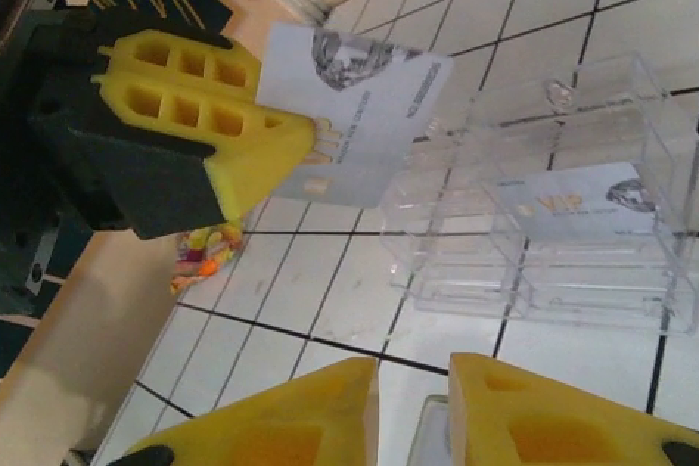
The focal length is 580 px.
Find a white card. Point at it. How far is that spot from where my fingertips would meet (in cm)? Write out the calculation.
Where the fingertips would meet: at (412, 386), depth ≈ 9.3 cm
White card: at (367, 92), depth ≈ 17.9 cm
Forward = object depth - fingertip depth = 17.9 - 9.3 = 8.6 cm
Right of the fingertips ≈ -1.2 cm
Down from the fingertips ≈ -5.9 cm
Total distance = √(forward² + right² + down²) = √(8.6² + (-1.2)² + (-5.9)²) = 10.5 cm
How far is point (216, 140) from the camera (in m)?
0.17
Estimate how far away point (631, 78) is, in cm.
39.7
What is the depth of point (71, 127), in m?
0.15
